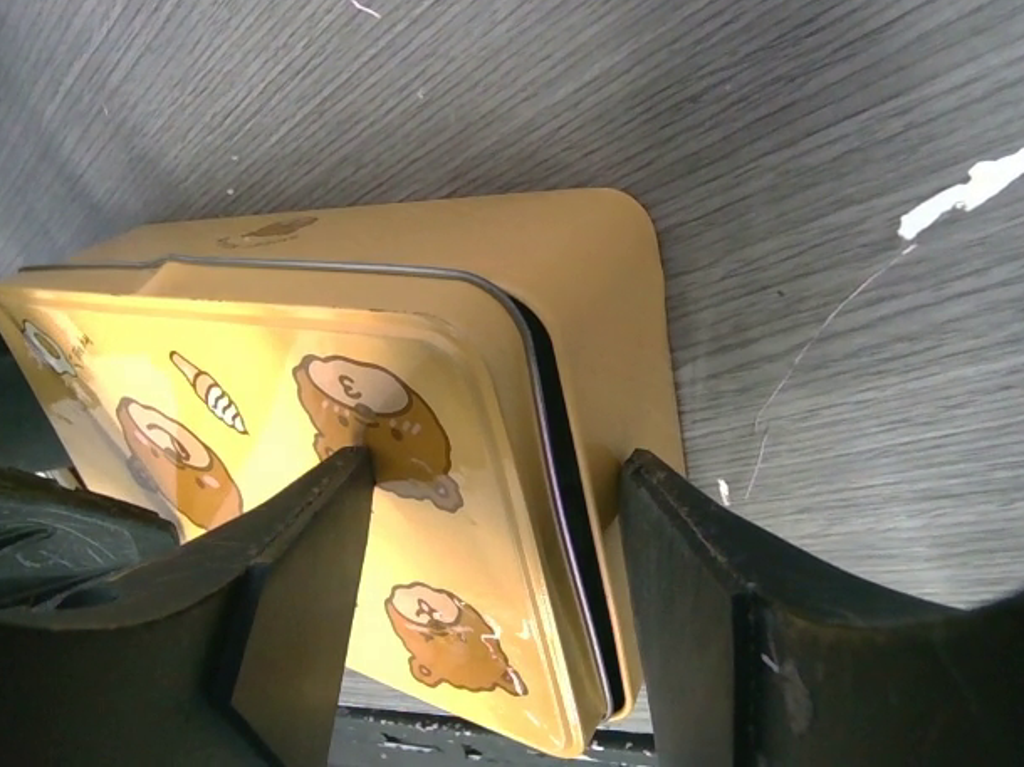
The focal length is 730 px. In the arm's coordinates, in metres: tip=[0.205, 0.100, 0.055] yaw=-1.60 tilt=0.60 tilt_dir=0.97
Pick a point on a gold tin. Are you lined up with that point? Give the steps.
Gold tin: pixel (437, 331)
Where the gripper would land if it went straight down: (490, 461)
Gap right in the picture ≈ 0.001 m
Gap up in the picture ≈ 0.038 m
Picture right, in the arm's axes = (cos(yaw), sin(yaw)) = (cos(-1.60), sin(-1.60)) = (-0.029, -1.000)
Picture up, in the arm's axes = (-sin(yaw), cos(yaw)) = (1.000, -0.029)
Move = gap right × picture right + gap up × picture up = 0.001 × (-0.029, -1.000) + 0.038 × (1.000, -0.029) = (0.038, -0.002) m
Goal = tip + move = (0.205, 0.100) + (0.038, -0.002) = (0.243, 0.098) m
Distance to move = √(0.038² + (-0.002)²) = 0.038 m
Lined up (within 0.02 m)? 0.038 ≥ 0.02, so no
